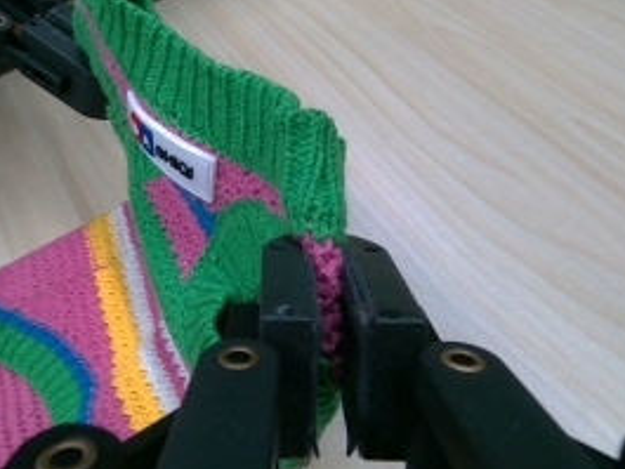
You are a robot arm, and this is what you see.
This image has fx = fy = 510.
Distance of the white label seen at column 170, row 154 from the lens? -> 165 mm
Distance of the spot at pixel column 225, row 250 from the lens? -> 163 mm
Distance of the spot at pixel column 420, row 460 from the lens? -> 73 mm
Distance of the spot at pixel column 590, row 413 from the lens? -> 194 mm
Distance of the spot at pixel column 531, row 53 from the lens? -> 294 mm
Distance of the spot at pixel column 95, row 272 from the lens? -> 227 mm
